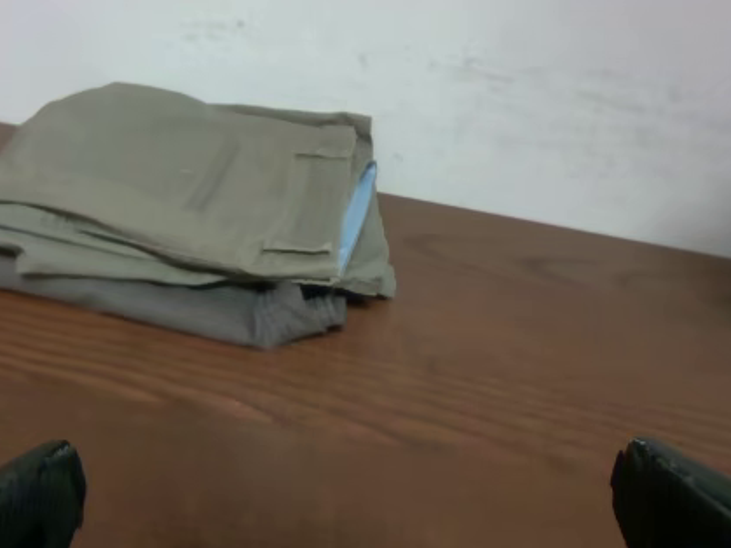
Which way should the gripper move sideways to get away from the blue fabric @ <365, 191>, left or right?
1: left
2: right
1
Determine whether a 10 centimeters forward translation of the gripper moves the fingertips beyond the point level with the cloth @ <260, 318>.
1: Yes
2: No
2
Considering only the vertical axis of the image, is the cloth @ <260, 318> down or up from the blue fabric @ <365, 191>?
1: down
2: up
1
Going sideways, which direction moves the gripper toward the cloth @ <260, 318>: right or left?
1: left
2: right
1
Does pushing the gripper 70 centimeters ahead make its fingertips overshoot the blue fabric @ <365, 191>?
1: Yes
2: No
1
